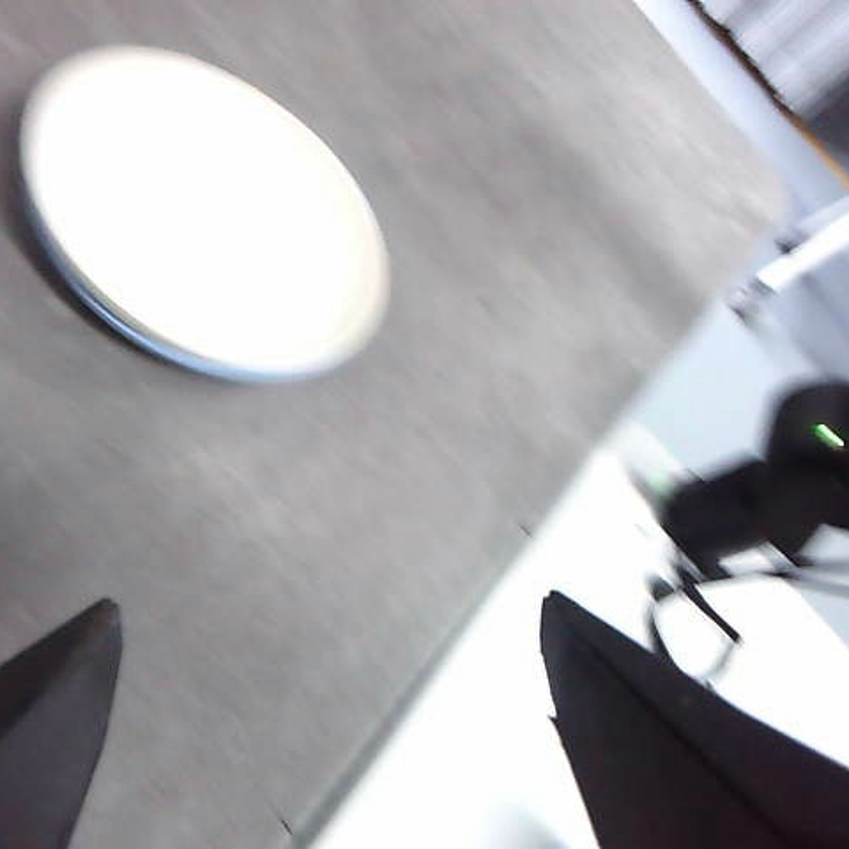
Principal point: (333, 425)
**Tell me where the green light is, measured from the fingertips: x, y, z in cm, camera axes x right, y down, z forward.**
(25.6, -2.4, 29.7)

